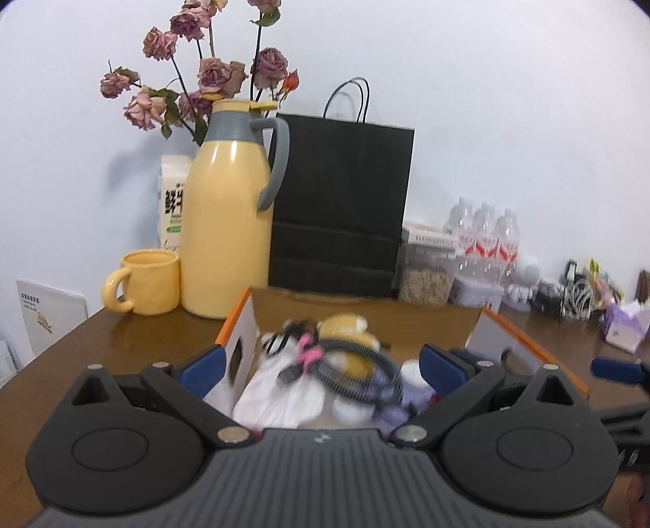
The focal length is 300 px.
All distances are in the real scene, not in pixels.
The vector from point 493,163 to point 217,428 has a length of 74.1 cm.
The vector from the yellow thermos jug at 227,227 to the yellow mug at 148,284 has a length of 14.1 cm.
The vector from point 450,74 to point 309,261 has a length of 53.5 cm.
